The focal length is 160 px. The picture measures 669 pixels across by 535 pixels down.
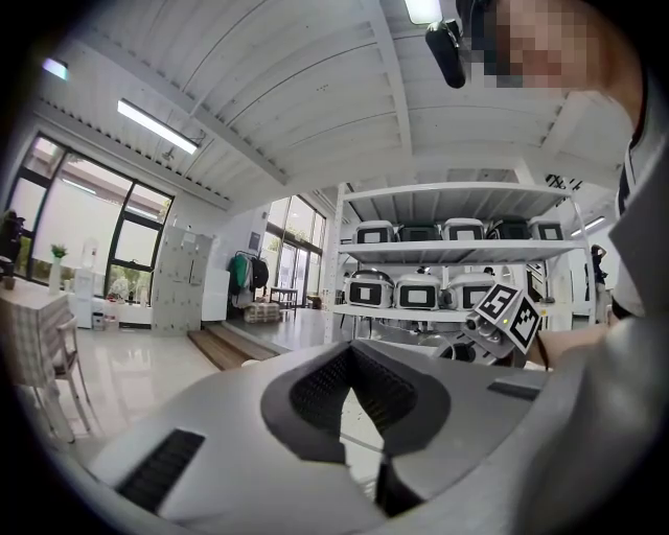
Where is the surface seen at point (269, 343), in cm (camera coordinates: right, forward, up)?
(-105.1, 196.9, -111.6)

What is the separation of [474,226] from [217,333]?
343.8 centimetres

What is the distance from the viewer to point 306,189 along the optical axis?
2178 millimetres

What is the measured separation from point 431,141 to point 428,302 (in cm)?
182.4

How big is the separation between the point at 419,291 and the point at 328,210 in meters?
5.82

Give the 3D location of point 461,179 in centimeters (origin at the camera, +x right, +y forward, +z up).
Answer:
(344.6, 365.3, 250.2)

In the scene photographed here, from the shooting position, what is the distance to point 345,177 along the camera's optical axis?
6.249 ft

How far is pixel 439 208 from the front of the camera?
46.98 inches

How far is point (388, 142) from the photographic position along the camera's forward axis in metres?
1.55

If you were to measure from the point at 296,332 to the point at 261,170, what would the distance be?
259.7cm

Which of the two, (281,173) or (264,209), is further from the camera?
(264,209)

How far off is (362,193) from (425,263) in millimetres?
843

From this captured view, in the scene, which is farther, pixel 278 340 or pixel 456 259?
pixel 278 340

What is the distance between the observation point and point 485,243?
742 millimetres

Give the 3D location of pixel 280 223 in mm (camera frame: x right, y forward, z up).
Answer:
(-1853, 4378, 1219)

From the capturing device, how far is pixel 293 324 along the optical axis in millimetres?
2992

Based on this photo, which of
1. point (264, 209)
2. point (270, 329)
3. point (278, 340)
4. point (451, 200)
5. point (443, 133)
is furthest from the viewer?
point (264, 209)

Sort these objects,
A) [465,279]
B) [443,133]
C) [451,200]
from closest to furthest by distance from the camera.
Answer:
1. [465,279]
2. [451,200]
3. [443,133]

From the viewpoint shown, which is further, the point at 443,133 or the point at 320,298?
the point at 320,298

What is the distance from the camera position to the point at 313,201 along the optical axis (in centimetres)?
545.4

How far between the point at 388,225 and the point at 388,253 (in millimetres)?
212

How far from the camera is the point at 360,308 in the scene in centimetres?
96.5

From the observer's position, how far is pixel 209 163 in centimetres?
174.4
